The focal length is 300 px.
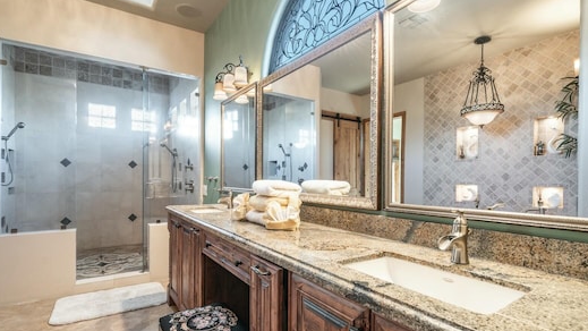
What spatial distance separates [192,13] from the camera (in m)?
3.41

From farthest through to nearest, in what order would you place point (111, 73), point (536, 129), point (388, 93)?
point (111, 73) > point (388, 93) > point (536, 129)

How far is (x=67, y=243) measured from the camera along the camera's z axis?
3.04m

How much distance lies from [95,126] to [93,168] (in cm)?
59

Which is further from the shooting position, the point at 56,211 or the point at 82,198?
the point at 82,198

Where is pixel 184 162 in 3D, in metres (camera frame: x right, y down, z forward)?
(-1.47, -0.03, 4.00)

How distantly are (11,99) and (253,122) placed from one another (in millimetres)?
2553

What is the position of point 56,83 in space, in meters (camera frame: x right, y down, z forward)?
(-2.73, -0.93, 3.47)

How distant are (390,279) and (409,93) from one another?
83 centimetres

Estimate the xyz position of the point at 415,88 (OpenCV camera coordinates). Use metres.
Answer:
(0.55, -0.35, 1.38)

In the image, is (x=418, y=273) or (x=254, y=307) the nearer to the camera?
(x=418, y=273)

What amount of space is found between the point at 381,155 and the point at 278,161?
40.1 inches

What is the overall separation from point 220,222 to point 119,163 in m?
3.39

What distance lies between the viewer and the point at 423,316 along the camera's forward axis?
61cm

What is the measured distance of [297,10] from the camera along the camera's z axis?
2.28 m

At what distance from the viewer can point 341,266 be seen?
93 centimetres

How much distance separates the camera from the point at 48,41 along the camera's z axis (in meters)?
3.02

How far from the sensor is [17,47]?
9.81 feet

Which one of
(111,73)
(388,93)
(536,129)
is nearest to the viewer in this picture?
(536,129)

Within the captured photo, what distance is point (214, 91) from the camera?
11.0 feet

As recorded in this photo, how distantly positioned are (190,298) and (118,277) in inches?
68.7

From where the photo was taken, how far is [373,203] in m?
1.47

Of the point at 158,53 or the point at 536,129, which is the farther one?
the point at 158,53
